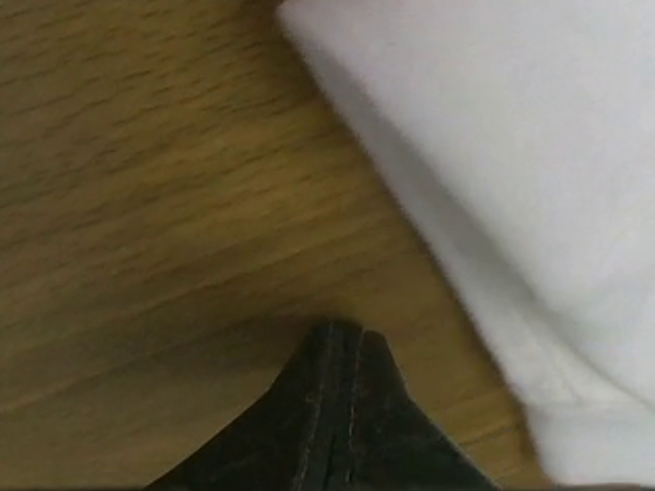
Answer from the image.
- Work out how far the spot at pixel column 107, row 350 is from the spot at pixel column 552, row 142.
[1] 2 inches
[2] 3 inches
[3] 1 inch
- [2] 3 inches
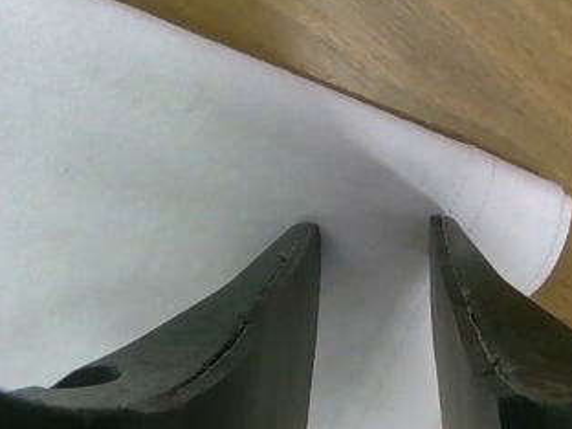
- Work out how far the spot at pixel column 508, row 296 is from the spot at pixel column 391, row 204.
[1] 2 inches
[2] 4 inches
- [1] 2 inches
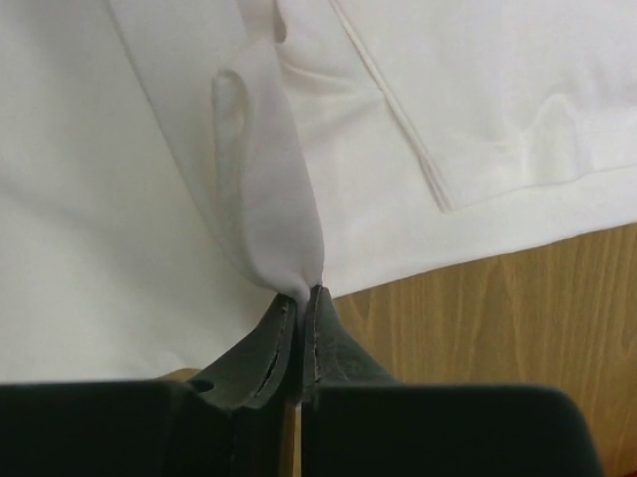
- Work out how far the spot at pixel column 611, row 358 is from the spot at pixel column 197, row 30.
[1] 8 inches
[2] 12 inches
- [2] 12 inches
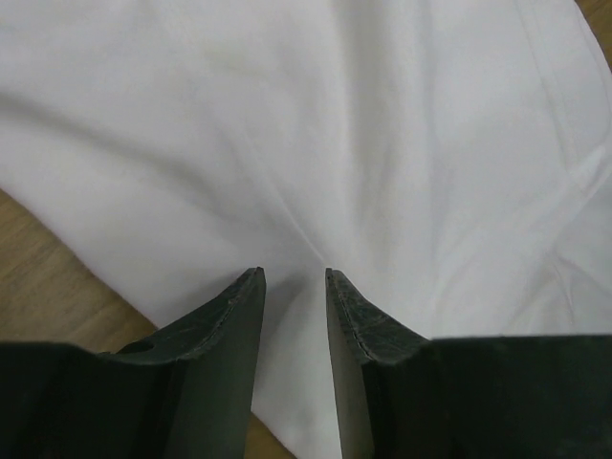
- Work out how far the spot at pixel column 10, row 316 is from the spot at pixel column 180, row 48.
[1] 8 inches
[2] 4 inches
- [2] 4 inches
